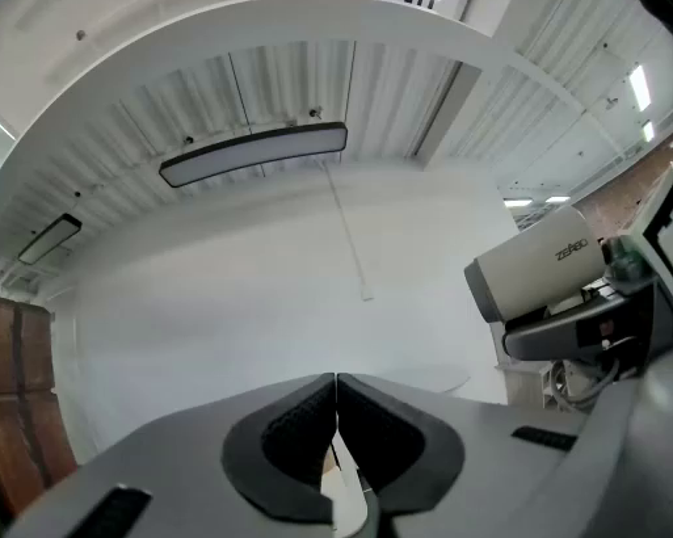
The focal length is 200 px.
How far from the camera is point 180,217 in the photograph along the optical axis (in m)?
1.38

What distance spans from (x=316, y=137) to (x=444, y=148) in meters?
1.24

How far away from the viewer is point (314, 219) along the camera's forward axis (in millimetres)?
1424

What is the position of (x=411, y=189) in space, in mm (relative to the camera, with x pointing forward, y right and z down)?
(1564, 631, -677)

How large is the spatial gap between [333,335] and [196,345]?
94.7 centimetres

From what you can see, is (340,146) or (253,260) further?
(253,260)

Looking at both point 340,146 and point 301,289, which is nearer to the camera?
point 340,146

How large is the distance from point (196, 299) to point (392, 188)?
5.681ft

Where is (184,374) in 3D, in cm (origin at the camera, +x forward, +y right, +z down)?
(106.7, -105.2, 72.1)

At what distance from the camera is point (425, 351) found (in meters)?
1.21

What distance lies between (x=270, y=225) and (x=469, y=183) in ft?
6.14

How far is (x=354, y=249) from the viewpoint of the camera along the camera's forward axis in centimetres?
137.7

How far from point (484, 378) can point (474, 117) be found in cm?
208.8

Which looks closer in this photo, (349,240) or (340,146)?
(340,146)

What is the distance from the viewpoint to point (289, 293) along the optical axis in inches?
49.95

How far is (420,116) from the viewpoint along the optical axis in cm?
131.0

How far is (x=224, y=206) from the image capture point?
142.3cm

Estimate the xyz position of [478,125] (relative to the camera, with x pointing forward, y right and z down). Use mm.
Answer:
(1365, 1292, -1335)

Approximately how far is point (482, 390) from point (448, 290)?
0.82 metres

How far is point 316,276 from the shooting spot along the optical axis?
4.296 ft

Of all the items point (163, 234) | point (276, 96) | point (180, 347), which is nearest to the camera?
point (276, 96)

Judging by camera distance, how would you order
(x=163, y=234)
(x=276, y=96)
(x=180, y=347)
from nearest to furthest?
(x=276, y=96) → (x=180, y=347) → (x=163, y=234)

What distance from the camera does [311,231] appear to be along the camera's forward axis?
1.40 metres
